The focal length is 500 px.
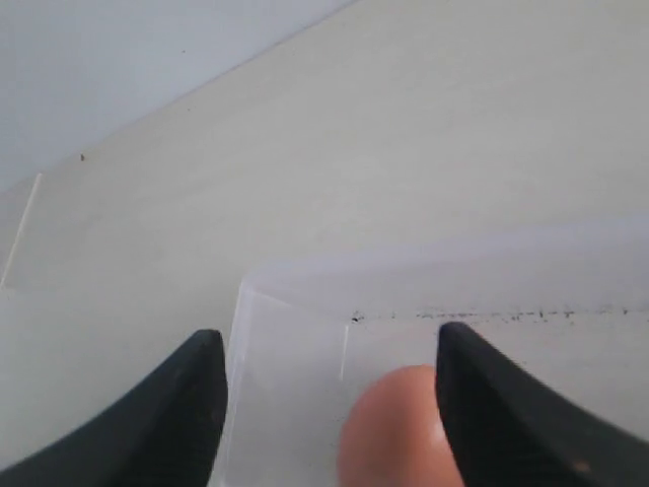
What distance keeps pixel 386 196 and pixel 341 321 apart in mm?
66

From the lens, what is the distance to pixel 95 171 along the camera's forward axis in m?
0.500

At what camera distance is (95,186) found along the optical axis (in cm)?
48.7

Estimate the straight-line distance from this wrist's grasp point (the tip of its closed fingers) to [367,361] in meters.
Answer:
0.110

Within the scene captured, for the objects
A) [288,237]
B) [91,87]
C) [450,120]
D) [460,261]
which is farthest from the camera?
[91,87]

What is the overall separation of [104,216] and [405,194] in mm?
312

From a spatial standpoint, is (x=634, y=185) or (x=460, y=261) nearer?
(x=634, y=185)

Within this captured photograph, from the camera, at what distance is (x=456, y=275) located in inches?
8.01

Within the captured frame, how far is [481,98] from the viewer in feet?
0.779

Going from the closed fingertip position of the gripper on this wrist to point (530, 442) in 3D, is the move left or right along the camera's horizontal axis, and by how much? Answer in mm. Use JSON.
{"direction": "right", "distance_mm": 28}

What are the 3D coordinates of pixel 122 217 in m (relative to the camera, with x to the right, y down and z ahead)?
(-0.171, -0.005, 0.427)

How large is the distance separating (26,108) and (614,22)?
50.9cm

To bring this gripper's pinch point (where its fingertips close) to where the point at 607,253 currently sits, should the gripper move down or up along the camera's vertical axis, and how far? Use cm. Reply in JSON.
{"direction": "up", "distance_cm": 2.4}

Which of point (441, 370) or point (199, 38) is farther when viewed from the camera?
point (199, 38)

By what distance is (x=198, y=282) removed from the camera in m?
0.326

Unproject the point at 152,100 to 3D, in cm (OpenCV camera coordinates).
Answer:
(-15.7, -11.3, 46.3)

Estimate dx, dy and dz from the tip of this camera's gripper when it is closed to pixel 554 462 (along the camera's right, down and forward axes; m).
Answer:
(0.028, -0.003, -0.056)

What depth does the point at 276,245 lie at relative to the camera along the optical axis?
28.8cm

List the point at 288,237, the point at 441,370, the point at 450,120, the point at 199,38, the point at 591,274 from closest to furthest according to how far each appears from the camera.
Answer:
the point at 441,370
the point at 591,274
the point at 450,120
the point at 288,237
the point at 199,38

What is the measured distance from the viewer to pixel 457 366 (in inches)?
4.04

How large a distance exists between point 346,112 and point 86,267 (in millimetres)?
275

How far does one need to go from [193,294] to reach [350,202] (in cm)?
12.9

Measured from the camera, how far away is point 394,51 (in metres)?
0.294

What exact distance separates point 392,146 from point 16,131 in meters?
0.463

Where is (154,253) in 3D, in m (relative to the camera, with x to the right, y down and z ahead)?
(-0.125, 0.022, 0.373)

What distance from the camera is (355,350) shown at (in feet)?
0.755

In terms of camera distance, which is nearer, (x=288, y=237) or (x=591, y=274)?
(x=591, y=274)
